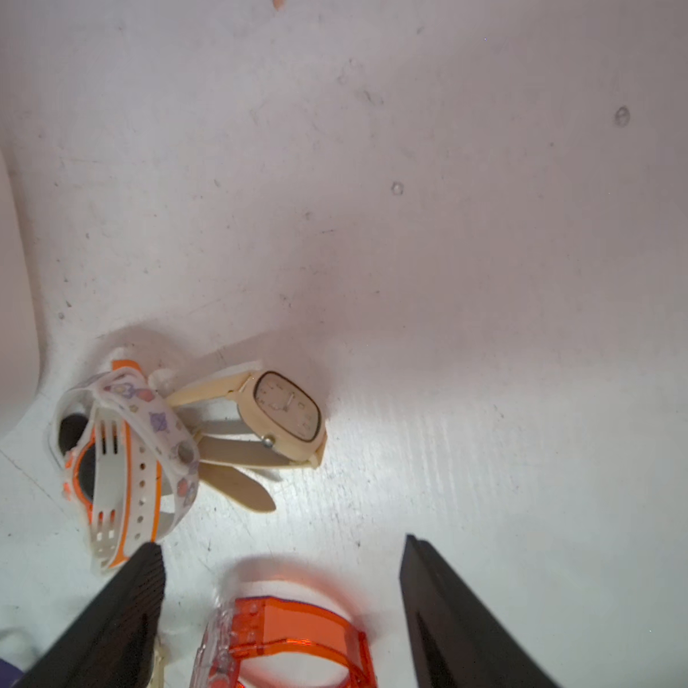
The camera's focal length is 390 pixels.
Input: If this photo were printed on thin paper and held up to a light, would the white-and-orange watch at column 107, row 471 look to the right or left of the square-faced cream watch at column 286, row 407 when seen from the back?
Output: right
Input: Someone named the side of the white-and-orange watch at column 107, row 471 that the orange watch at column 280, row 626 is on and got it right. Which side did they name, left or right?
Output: right
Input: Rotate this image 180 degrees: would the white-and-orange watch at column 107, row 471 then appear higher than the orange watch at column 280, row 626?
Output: no
